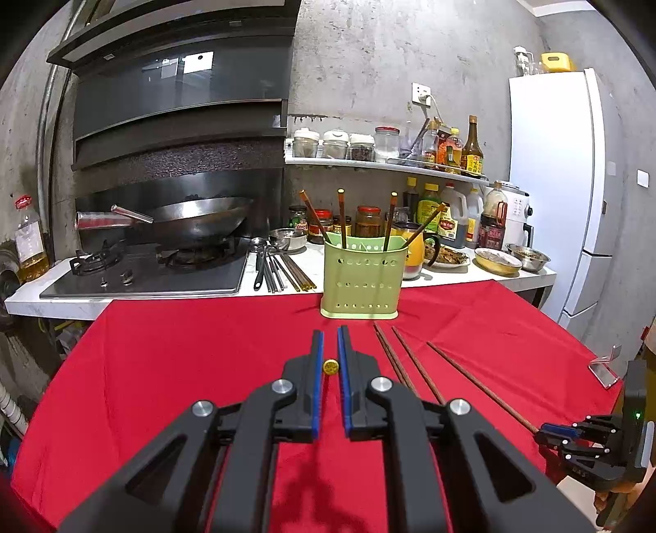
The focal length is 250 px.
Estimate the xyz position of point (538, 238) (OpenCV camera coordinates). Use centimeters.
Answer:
(93.5, -16.7, 82.2)

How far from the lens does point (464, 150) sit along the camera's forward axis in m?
0.796

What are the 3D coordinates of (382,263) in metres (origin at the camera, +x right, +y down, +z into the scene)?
(0.089, -0.022, 0.400)

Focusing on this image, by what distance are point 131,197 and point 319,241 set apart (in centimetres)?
73.9

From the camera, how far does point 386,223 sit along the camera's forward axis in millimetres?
933

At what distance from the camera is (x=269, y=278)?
576mm

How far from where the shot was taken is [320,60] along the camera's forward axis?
0.651 meters

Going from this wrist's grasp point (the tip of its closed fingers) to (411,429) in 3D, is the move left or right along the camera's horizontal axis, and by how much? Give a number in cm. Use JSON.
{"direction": "right", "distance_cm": 2.3}

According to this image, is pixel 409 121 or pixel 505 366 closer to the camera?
pixel 505 366

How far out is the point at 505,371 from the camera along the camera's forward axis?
0.297 m

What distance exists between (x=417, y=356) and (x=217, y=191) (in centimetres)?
78.5

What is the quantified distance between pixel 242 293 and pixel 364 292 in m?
0.257

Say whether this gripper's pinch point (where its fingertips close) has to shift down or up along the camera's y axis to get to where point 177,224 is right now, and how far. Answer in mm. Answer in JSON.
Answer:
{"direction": "up", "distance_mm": 148}

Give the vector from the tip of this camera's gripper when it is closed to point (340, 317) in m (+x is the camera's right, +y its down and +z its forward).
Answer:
(0.023, 0.037, 0.306)

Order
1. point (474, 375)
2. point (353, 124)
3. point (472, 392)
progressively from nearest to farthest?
point (472, 392), point (474, 375), point (353, 124)

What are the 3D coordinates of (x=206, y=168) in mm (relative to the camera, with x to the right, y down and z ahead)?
(-414, -368, 737)

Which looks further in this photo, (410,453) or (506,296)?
(506,296)

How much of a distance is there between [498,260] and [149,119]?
1278 mm

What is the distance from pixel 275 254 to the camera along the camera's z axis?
0.747m

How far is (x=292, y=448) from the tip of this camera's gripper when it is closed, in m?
0.161

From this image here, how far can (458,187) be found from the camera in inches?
35.24

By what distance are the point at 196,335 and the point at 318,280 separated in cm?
30.9

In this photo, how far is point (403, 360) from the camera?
1.112 ft

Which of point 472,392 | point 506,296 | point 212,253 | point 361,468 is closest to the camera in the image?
point 361,468

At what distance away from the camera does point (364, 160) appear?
0.747 metres

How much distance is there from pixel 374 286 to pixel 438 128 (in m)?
0.738

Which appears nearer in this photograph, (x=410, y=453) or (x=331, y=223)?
(x=410, y=453)
